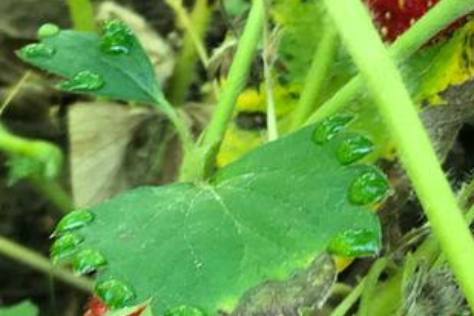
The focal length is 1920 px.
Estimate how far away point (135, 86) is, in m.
0.29
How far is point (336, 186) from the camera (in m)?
0.26
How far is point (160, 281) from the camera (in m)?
0.25
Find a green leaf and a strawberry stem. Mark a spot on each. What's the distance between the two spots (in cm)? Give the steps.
Green leaf: at (230, 229), depth ≈ 26.0 cm
Strawberry stem: at (243, 52), depth ≈ 28.8 cm
Gap in the image plane ≈ 2.6 cm
Depth gap = 28.8 - 26.0 = 2.8 cm
Straight-line distance = √(gap in the image plane² + depth gap²) = √(2.6² + 2.8²) = 3.8 cm
